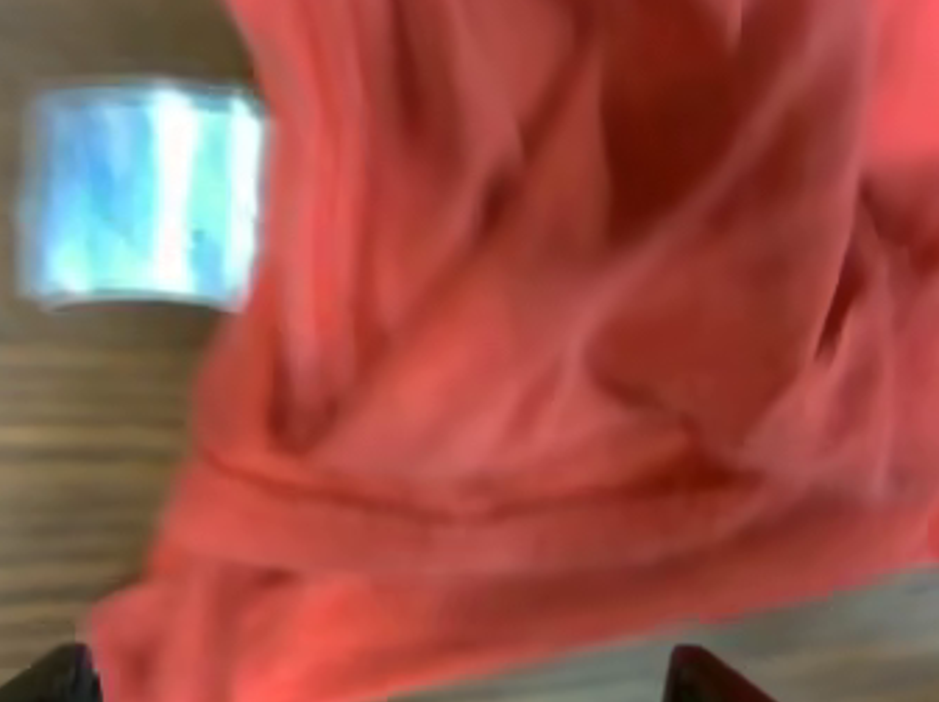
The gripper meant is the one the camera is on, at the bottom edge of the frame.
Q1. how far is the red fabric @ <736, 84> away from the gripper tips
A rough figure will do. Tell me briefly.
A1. Approximately 121mm.

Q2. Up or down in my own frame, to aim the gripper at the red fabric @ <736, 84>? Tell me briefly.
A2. Go up.

